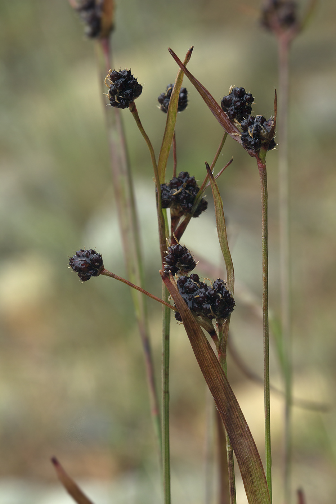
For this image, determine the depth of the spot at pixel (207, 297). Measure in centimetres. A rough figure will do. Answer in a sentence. Looking through the camera, the spot at pixel (207, 297) is about 12 centimeters away.
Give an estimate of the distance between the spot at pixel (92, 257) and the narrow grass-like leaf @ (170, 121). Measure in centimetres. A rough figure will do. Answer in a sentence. Going straight from the spot at pixel (92, 257) to the narrow grass-like leaf @ (170, 121) covers 3 centimeters.
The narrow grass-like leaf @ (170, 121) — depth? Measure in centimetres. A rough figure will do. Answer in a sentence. The camera sees the narrow grass-like leaf @ (170, 121) at a depth of 13 centimeters.
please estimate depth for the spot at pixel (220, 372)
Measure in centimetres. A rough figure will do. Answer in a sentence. The distance between the lens and the spot at pixel (220, 372) is 12 centimeters.
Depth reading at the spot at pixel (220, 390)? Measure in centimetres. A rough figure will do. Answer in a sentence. The spot at pixel (220, 390) appears at a camera distance of 12 centimeters.
